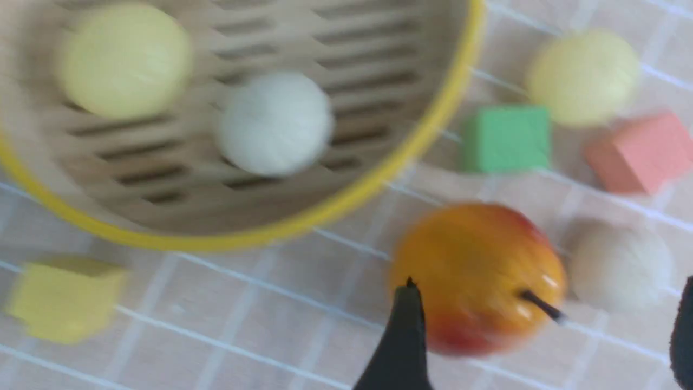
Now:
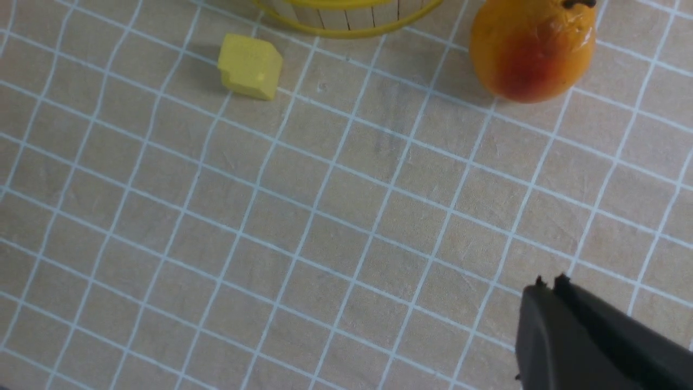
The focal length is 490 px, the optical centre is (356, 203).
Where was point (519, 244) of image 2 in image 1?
out of view
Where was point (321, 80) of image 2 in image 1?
[181, 296]
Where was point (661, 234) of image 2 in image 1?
out of view
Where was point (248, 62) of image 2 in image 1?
[57, 308]
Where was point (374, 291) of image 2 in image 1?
out of view
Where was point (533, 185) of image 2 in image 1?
out of view
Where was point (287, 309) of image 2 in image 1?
out of view
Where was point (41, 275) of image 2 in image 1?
out of view
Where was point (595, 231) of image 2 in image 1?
out of view
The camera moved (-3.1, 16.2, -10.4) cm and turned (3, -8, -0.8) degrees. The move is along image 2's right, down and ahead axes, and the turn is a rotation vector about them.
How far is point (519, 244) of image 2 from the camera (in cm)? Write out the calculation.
In image 1: out of view, so can't triangulate
Depth ~ 36.7 cm
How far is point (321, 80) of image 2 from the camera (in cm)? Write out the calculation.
In image 1: (181, 296)
Lens distortion: small
Corrected for the turn = (181, 296) rotated by (-3, 8, 0.8) degrees = (252, 317)
Disparity in y = 317 - 80 = 237 px
Pixels from centre = 317 - 203 = 114 px
Depth = (focal length * move down - pixels from centre * move ahead) / disparity = (490 * 16.2 - 114 * (-10.4)) / 237 = (7938 - (-1185.6)) / 237 = 9123.6 / 237 = 38.5 cm
